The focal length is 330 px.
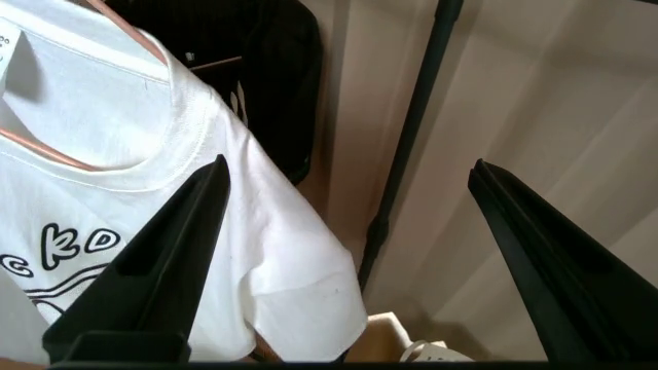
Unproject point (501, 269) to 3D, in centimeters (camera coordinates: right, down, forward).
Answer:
(43.4, 21.1, 81.7)

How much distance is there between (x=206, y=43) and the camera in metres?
0.56

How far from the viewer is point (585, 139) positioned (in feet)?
1.75

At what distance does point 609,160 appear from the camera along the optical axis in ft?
1.75

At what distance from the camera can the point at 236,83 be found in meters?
0.61

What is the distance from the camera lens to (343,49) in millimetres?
643

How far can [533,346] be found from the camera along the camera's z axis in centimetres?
91.9

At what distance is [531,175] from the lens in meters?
0.62

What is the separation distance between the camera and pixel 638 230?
57.9 cm

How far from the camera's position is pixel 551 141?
22.33 inches

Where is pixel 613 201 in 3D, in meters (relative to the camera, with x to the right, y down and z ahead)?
(0.503, 0.030, 0.574)
